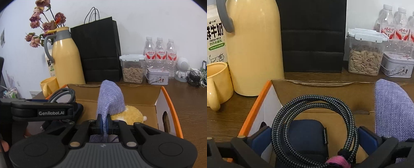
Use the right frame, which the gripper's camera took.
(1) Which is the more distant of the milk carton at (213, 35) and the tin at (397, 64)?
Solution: tin
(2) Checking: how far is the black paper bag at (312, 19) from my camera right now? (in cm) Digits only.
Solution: 39.6
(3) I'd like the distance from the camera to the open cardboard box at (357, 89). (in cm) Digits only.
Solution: 26.8
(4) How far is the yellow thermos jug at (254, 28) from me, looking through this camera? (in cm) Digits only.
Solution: 28.1
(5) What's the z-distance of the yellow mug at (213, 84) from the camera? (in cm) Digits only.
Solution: 26.8
